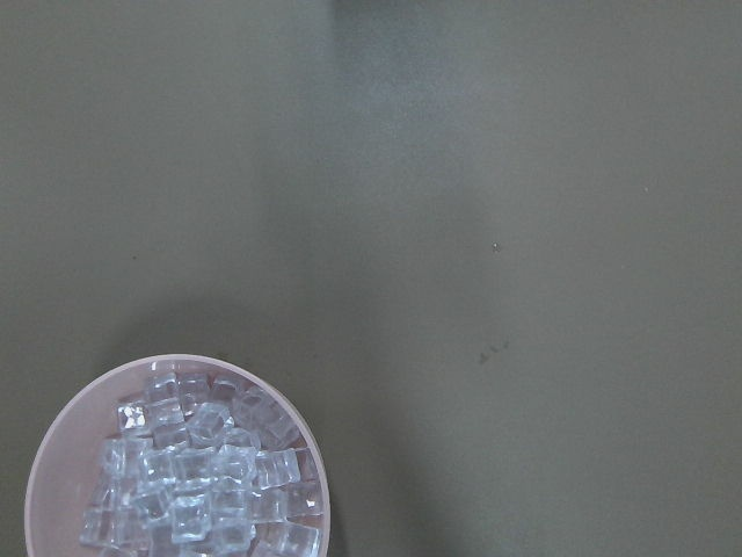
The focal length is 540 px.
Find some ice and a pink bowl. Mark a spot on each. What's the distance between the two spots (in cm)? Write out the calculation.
Ice: pixel (191, 515), depth ≈ 35.1 cm
Pink bowl: pixel (63, 476), depth ≈ 36.5 cm
Difference across the image ≈ 9.5 cm
Depth difference = 36.5 − 35.1 = 1.4 cm
Total distance = √(difference across the image² + depth difference²) = √(9.5² + 1.4²) = 9.6 cm
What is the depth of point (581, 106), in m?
0.436
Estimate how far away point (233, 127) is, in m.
0.463
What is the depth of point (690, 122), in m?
0.426
